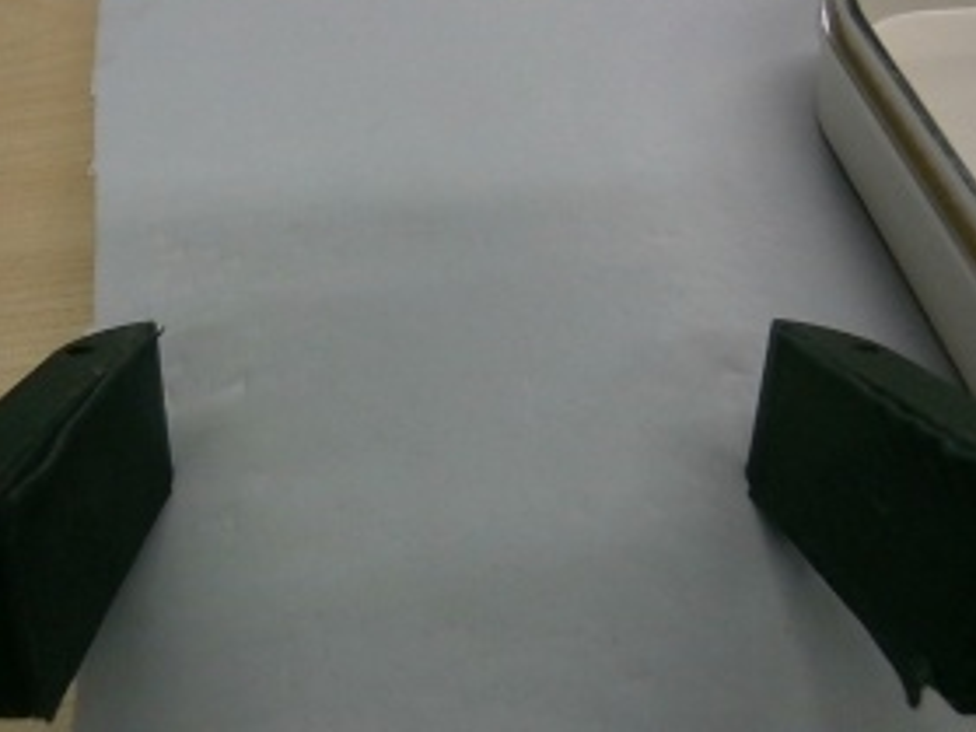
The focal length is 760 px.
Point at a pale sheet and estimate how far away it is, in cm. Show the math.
Position in the image: (449, 208)
Edges: (99, 311), (914, 311)
Span in pixels = 914 - 99 = 815 px
Real span ≈ 12.6 cm
Depth = focal length * real span / span in pixels = 760 * 12.6 / 815 = 11.7 cm
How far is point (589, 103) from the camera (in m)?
0.141
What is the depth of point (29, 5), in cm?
18.5
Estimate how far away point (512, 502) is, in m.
0.101
